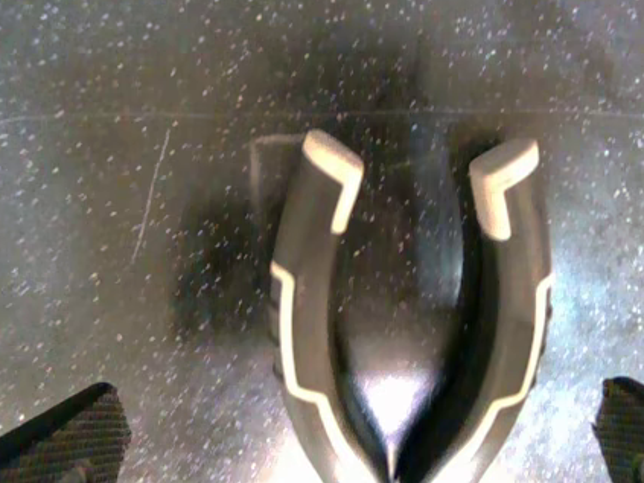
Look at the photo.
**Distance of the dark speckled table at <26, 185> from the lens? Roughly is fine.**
around 107 mm

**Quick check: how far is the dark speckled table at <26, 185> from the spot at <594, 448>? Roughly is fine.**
around 148 mm

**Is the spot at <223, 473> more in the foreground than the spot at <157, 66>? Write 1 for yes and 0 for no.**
0

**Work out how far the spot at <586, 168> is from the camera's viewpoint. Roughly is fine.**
around 102 mm

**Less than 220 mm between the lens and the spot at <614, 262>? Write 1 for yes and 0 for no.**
1

